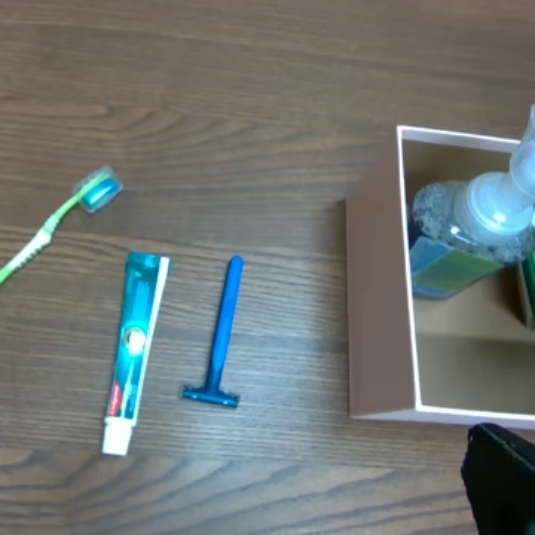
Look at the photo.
(1) Is the gripper going to be short of the bottle at <470, 216> even after moving 6 inches in the direction it points? Reply YES or NO.
Solution: YES
(2) Is the gripper going to be short of the green toothbrush at <100, 186> even after moving 20 inches in the direction it points? Reply YES or NO.
Solution: NO
(3) Give the lateral move that would center the gripper on the bottle at <470, 216>. Measure in inches.
Solution: right 5.6 inches
(4) The green toothbrush at <100, 186> — left of the gripper or not? Reply YES or NO.
Solution: YES
